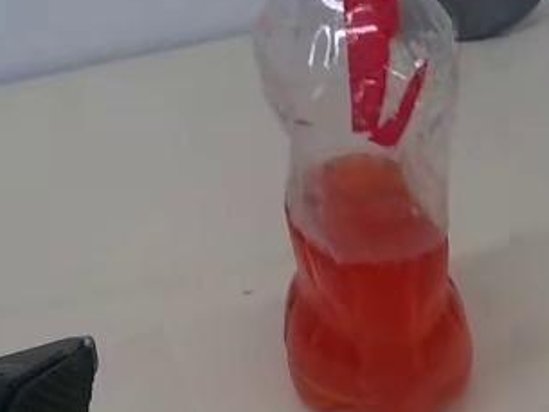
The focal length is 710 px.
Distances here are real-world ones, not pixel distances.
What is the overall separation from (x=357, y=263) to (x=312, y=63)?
5.1 cm

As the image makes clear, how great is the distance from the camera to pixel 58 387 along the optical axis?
8.6 cm

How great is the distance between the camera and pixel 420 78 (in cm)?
16.3

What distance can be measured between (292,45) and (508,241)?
158 mm

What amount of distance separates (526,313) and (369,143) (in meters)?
0.117

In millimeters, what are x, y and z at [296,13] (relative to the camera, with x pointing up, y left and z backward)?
(43, -5, -168)

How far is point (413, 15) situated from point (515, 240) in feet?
0.491

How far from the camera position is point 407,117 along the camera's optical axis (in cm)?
16.4

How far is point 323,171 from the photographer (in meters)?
0.174

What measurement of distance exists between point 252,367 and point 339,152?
107 millimetres

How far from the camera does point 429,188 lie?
178 mm

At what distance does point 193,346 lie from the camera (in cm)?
26.2

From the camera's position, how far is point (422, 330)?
7.53 inches

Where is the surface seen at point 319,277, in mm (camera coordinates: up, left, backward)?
(-20, -12, -192)

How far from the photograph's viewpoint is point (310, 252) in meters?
0.190

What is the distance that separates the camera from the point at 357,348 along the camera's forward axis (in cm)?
19.4

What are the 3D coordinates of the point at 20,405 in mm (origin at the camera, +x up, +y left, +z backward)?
(-21, 27, -74)
